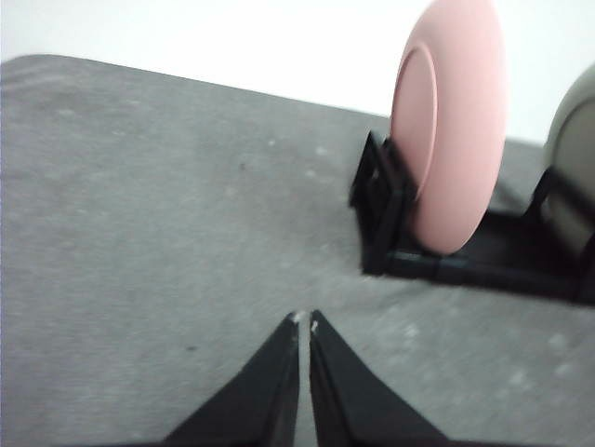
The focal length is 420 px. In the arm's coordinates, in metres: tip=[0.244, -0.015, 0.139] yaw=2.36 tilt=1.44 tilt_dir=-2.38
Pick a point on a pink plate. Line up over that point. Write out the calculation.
Pink plate: at (451, 130)
Where the gripper would land: below the picture
Error right in the picture ≈ 0.086 m
Error up in the picture ≈ 0.167 m
Picture right, in the arm's axes = (cos(yaw), sin(yaw)) = (cos(2.36), sin(2.36)) = (-0.710, 0.704)
Picture up, in the arm's axes = (-sin(yaw), cos(yaw)) = (-0.704, -0.710)
Move = error right × picture right + error up × picture up = 0.086 × (-0.710, 0.704) + 0.167 × (-0.704, -0.710) = (-0.179, -0.058) m
Target = tip + move = (0.244, -0.015) + (-0.179, -0.058) = (0.065, -0.073) m
Distance to move = √((-0.179)² + (-0.058)²) = 0.188 m
Lined up before moving (within 0.02 m)? 0.188 ≥ 0.02, so no
